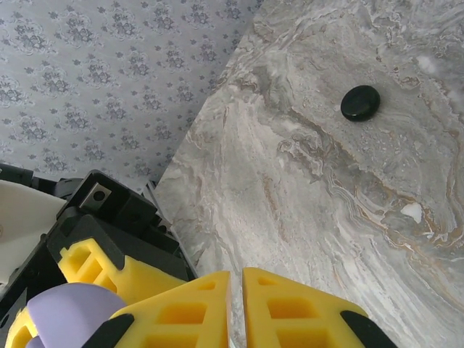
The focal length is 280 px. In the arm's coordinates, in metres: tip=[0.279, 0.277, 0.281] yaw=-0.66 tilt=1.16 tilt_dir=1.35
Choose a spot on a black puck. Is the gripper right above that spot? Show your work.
Black puck: at (359, 105)
Spot straight below the gripper: (438, 315)
Gap right in the picture ≈ -0.002 m
Gap up in the picture ≈ 0.242 m
Picture right, in the arm's axes = (cos(yaw), sin(yaw)) = (cos(-0.66), sin(-0.66)) = (0.790, -0.613)
Picture up, in the arm's axes = (-sin(yaw), cos(yaw)) = (0.613, 0.790)
Move = gap right × picture right + gap up × picture up = -0.002 × (0.790, -0.613) + 0.242 × (0.613, 0.790) = (0.147, 0.192) m
Goal = tip + move = (0.279, 0.277) + (0.147, 0.192) = (0.426, 0.469) m
Length of the move = √(0.147² + 0.192²) = 0.242 m
Lined up (within 0.02 m)? 0.242 ≥ 0.02, so no
